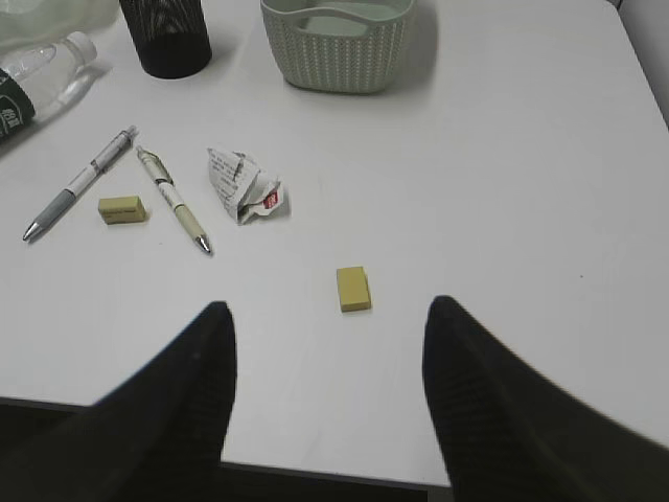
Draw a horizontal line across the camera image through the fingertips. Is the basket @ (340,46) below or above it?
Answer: above
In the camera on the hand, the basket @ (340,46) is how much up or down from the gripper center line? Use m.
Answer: up 0.032 meters
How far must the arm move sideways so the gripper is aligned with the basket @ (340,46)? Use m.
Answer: right 0.016 meters
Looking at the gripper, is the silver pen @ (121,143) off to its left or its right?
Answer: left
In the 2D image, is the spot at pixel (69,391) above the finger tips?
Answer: no
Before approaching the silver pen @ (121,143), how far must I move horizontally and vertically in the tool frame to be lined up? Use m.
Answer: left 0.189 meters / down 0.052 meters
